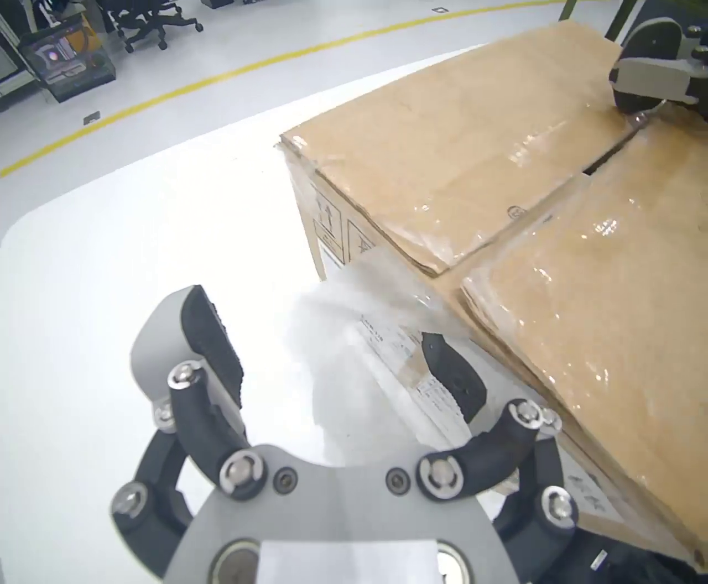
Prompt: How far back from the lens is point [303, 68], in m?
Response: 1.745 m

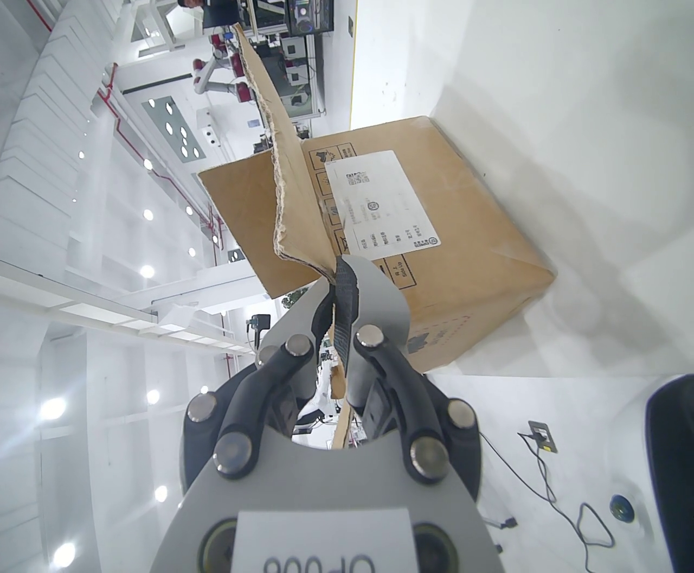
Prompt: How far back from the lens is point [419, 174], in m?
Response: 0.228 m

